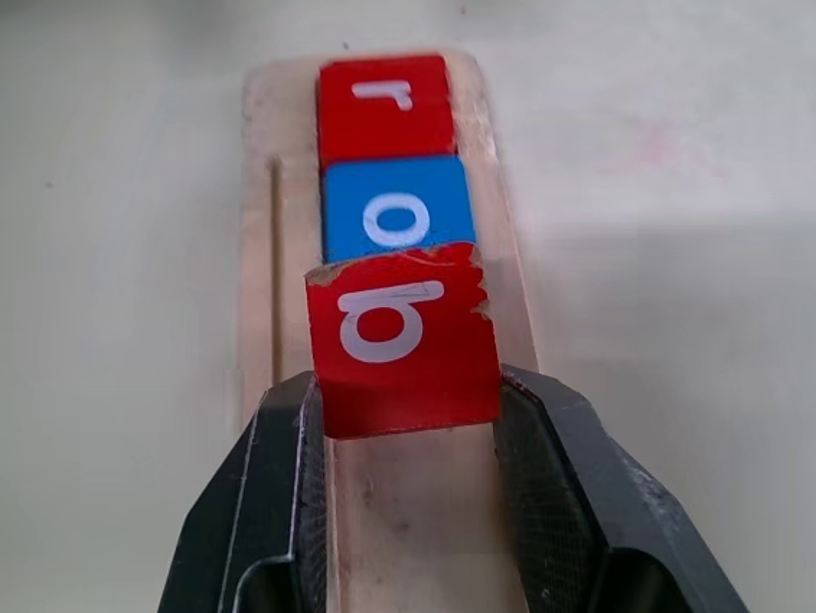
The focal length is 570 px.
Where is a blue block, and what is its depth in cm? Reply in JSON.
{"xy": [387, 205], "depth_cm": 12.4}
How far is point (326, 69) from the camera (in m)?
0.140
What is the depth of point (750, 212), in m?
0.128
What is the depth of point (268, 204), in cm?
13.2
